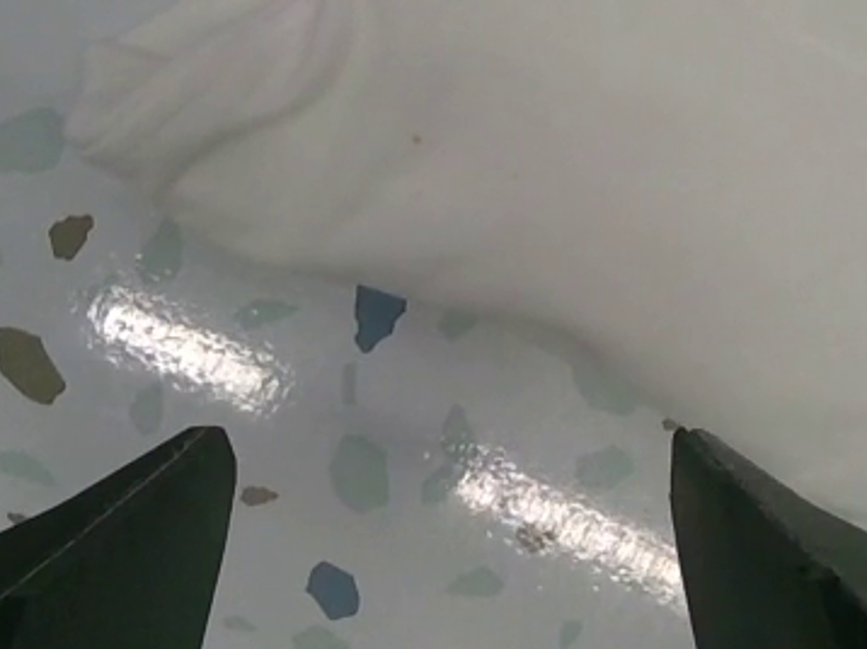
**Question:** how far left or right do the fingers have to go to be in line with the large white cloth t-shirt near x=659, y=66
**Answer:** 5 cm right

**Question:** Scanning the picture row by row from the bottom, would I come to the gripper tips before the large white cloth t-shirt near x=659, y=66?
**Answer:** yes

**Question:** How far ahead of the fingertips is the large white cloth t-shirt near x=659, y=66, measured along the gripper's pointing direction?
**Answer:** ~11 cm

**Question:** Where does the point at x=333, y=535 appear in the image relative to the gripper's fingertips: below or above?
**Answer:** below

